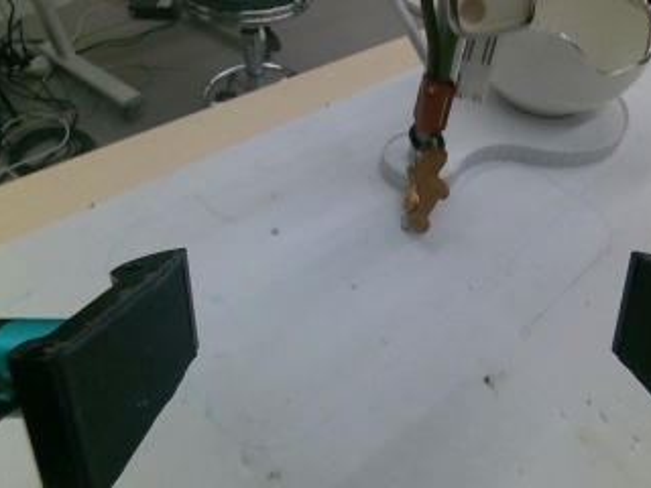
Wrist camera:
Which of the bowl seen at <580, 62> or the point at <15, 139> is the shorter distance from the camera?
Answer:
bowl seen at <580, 62>
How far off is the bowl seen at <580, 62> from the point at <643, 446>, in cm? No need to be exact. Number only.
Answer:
24
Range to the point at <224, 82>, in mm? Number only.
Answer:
1385
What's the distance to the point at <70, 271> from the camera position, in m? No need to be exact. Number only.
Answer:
0.27
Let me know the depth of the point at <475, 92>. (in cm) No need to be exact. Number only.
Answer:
26
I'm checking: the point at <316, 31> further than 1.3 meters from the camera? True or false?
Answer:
true
